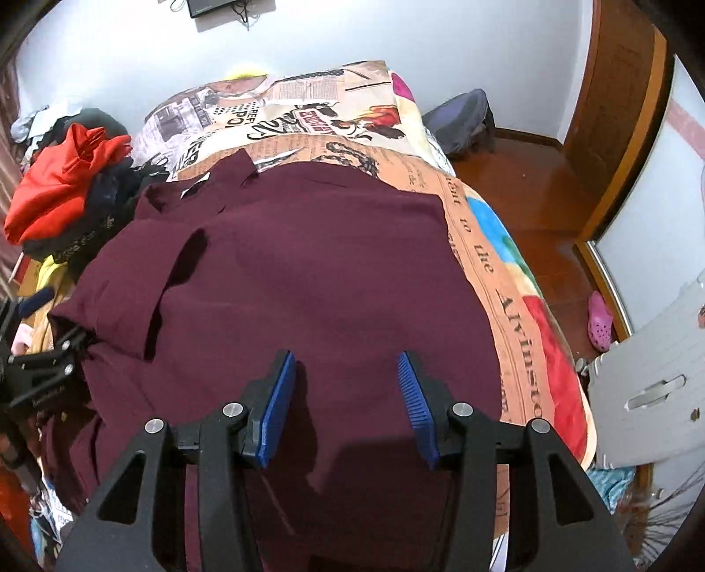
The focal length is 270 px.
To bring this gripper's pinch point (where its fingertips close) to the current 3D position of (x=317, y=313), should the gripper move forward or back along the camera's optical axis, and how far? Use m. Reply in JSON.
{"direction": "forward", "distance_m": 0.024}

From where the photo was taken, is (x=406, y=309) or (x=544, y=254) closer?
(x=406, y=309)

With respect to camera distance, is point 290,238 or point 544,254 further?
point 544,254

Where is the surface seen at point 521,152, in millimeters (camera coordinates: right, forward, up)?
(1153, 1314, 905)

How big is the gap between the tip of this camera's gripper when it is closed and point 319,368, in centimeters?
1.5

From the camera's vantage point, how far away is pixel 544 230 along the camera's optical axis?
3.144ft

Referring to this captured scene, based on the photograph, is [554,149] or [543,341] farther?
[554,149]

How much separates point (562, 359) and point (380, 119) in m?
0.551

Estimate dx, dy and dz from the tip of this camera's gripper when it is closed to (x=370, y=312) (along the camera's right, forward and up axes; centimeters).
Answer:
(1.4, 2.4, 2.5)

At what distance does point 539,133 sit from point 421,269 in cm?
215.0

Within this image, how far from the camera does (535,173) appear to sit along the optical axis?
3.917ft

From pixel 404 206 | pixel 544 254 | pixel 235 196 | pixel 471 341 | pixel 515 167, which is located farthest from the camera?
pixel 515 167

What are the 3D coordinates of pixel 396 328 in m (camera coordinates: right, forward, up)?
(0.029, 0.147, -0.020)

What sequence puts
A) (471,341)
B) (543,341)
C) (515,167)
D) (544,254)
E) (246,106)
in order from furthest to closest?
(515,167)
(544,254)
(246,106)
(543,341)
(471,341)

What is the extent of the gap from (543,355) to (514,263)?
0.340 feet

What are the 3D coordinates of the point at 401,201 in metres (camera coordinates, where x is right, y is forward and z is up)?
(0.051, 0.225, 0.080)

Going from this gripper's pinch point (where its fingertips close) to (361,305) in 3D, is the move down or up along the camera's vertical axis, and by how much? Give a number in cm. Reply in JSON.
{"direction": "up", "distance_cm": 2.9}

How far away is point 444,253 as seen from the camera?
19.2cm

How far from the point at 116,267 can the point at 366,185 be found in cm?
23.9

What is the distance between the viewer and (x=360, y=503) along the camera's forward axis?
0.095 m

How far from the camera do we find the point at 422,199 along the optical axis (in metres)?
0.229

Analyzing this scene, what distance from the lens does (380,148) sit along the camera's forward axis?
330mm

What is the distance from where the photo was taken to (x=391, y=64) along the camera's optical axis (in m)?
1.053

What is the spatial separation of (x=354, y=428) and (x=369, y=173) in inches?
9.76

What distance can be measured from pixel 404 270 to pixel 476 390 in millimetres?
89

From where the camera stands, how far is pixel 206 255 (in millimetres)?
185

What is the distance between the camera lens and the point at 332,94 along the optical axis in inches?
21.88
